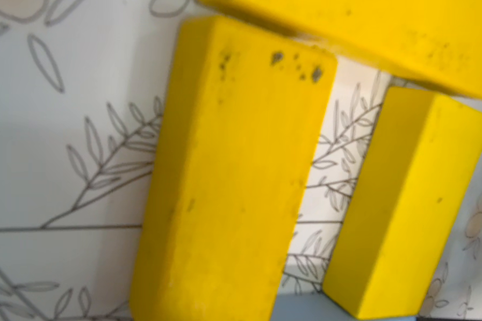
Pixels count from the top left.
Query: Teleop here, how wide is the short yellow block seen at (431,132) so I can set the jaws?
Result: 3.2 cm wide.
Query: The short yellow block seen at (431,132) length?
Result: Maybe 6.0 cm.
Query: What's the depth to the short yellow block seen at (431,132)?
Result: Looks like 9.2 cm.
